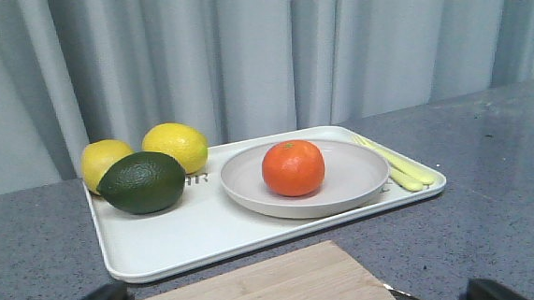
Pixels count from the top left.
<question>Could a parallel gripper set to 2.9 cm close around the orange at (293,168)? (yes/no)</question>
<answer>no</answer>
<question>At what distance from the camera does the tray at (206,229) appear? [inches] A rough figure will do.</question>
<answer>~18 in</answer>
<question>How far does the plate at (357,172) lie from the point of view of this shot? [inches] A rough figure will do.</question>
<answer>~23 in</answer>
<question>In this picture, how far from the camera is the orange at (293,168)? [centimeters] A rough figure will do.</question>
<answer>~48 cm</answer>
